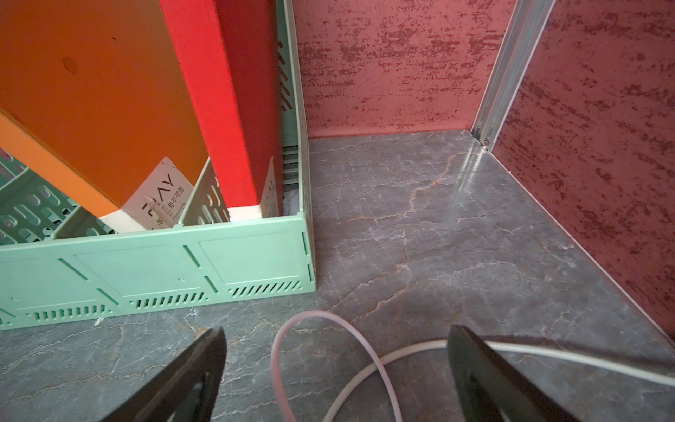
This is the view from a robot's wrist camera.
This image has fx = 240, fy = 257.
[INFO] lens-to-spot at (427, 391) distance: 16.2 cm
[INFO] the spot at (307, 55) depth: 35.5 cm
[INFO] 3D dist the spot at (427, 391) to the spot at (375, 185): 21.6 cm
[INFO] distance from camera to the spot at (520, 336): 18.4 cm
